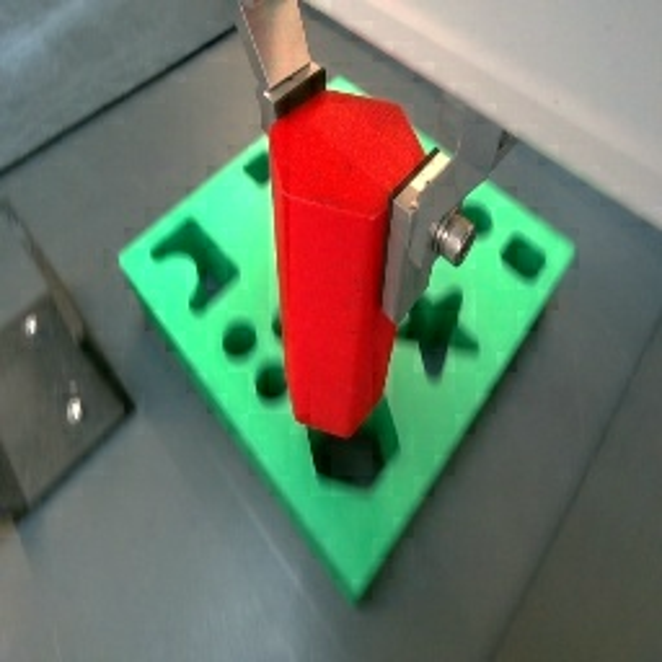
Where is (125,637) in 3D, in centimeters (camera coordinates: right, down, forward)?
(-11.2, 13.1, 22.7)

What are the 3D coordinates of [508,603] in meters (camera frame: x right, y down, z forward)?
(0.107, 0.119, 0.232)

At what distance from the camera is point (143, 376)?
0.298 meters

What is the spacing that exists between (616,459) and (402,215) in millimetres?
247

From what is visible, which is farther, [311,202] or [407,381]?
[407,381]

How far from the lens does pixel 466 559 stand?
242mm

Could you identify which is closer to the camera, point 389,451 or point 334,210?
point 334,210

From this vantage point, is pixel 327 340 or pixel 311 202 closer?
pixel 311 202

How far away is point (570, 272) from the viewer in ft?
1.106

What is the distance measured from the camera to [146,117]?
0.436 m

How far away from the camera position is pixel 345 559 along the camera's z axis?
20.1 centimetres

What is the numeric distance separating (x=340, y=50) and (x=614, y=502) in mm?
445

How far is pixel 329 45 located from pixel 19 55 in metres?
0.332

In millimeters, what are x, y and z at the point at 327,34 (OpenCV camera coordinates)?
(4, -279, 504)

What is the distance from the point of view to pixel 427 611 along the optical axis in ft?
0.758

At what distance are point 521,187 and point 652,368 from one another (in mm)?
161

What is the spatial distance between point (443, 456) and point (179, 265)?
0.650 feet

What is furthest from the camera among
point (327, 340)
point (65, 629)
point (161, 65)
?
point (161, 65)

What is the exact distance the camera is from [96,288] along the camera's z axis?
0.335m

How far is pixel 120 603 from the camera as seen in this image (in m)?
0.234

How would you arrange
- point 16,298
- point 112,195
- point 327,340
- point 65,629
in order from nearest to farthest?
point 327,340 < point 65,629 < point 16,298 < point 112,195

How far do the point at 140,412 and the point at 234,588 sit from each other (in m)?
0.116

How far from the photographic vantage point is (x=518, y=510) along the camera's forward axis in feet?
0.835
